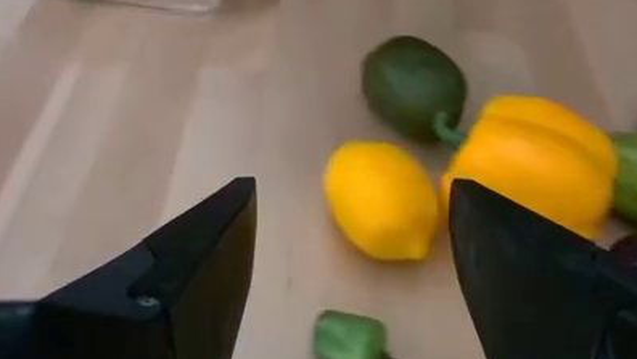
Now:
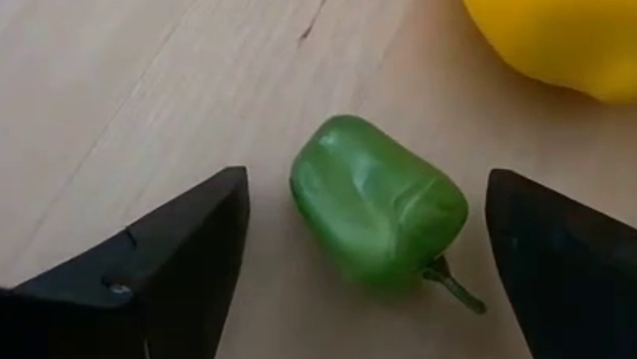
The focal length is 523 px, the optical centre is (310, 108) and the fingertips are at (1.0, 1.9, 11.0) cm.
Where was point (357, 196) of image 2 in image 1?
[341, 341]
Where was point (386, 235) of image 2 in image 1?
[359, 351]
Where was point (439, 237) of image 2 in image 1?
[381, 342]
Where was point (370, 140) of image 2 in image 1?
[339, 317]
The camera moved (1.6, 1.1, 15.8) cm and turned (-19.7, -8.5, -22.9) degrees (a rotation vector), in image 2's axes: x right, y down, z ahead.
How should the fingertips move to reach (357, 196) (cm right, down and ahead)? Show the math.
Same point in image 1: (341, 341)
Lens distortion: small, but the parallax is too slight for a reliable depth
Estimated depth ≈ 10.2 cm
Right of the camera = (x - centre x) * depth / focal length = (357 - 310) * 10.2 / 523 = 0.9 cm
Down from the camera = (y - centre y) * depth / focal length = (196 - 108) * 10.2 / 523 = 1.7 cm
From the fingertips = (right, down, depth) - fingertips = (0.9, 1.7, 10.2) - (1.0, 1.9, 11.0) = (-0.1, -0.2, -0.8) cm
Is that point where the fingertips would close? yes
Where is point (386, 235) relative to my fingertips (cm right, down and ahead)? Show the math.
Same point in image 1: (359, 351)
Lens distortion: too large to triangulate
Estimated depth ≈ 9.7 cm
Right of the camera = (x - centre x) * depth / focal length = (386 - 310) * 9.7 / 523 = 1.4 cm
Down from the camera = (y - centre y) * depth / focal length = (235 - 108) * 9.7 / 523 = 2.4 cm
From the fingertips = (right, down, depth) - fingertips = (1.4, 2.4, 9.7) - (1.0, 1.9, 11.0) = (0.4, 0.5, -1.3) cm
Is that point where the fingertips would close? yes
